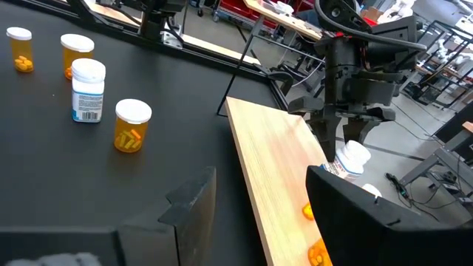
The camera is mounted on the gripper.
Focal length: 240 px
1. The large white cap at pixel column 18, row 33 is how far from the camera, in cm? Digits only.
34.7
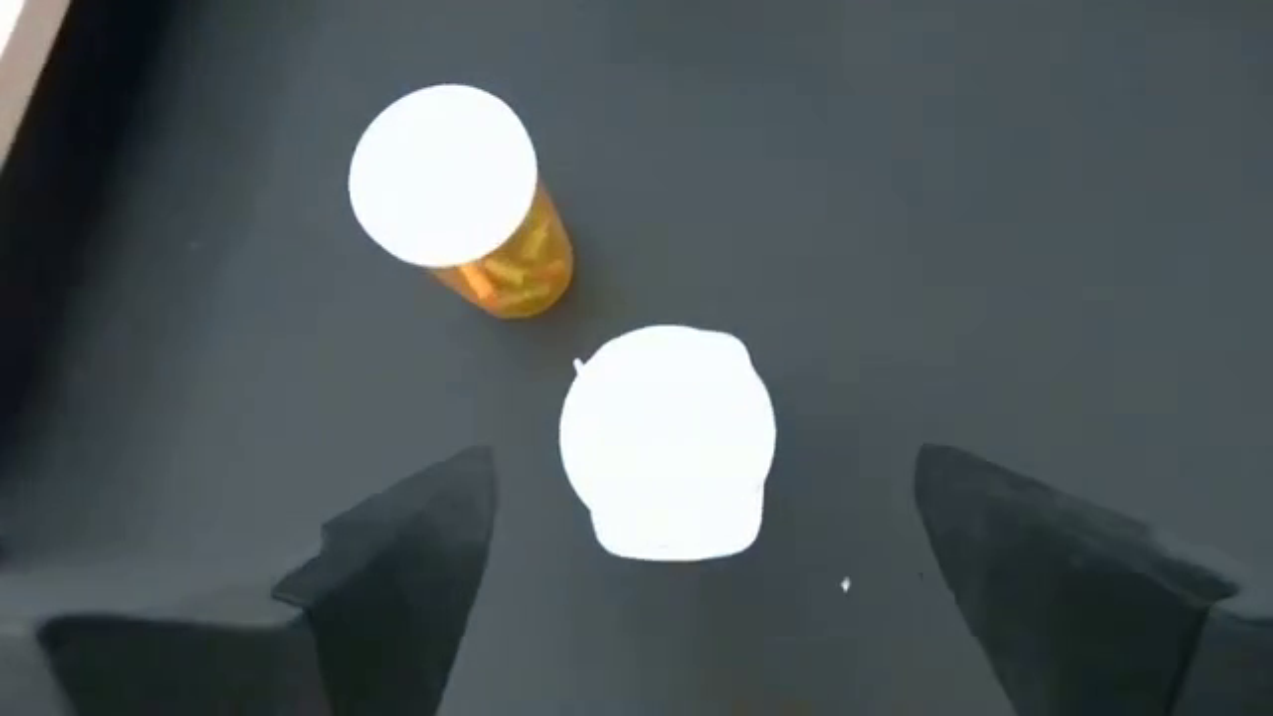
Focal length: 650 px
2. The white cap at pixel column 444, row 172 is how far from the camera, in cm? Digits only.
15.8
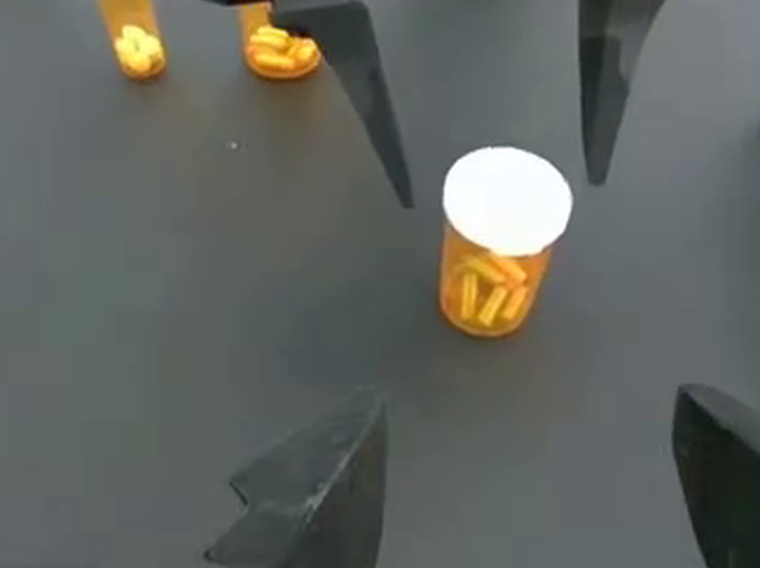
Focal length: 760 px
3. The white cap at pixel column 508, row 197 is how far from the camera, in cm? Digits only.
26.7
